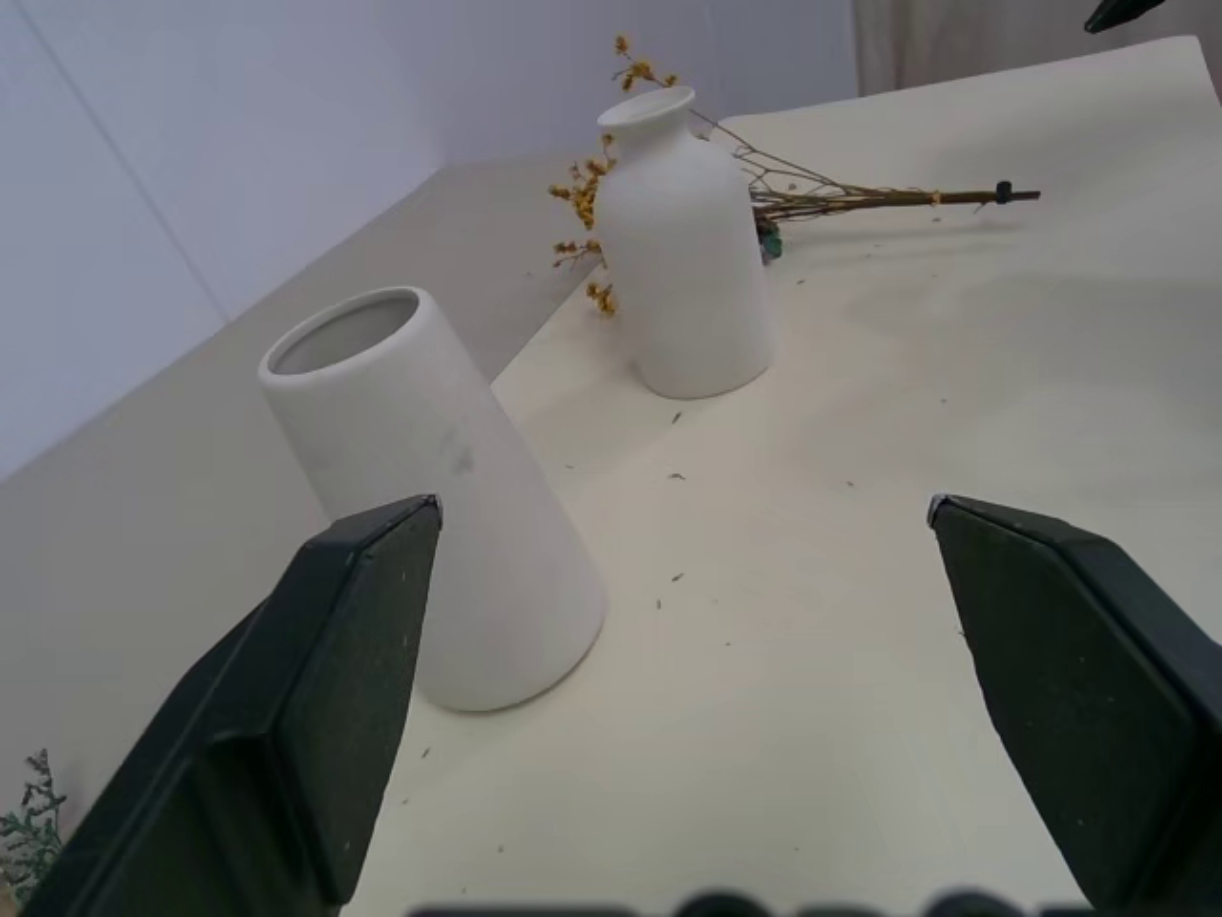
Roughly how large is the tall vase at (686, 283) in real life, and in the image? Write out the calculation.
Actual size ≈ 14.8 cm
Opposite edges: (648, 91), (709, 395)
Apparent size = √((709 − 648)² + (395 − 91)²) = 310 px
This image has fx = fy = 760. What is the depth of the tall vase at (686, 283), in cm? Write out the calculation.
Distance from the camera = focal length × actual size ÷ apparent size = 760 × 14.8 ÷ 310 = 36.3 cm
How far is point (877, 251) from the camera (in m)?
0.46
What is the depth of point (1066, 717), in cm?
7.5
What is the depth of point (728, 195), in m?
0.34
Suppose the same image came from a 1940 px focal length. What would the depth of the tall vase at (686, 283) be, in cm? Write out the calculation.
Distance from the camera = focal length × actual size ÷ apparent size = 1940 × 14.8 ÷ 310 = 92.6 cm
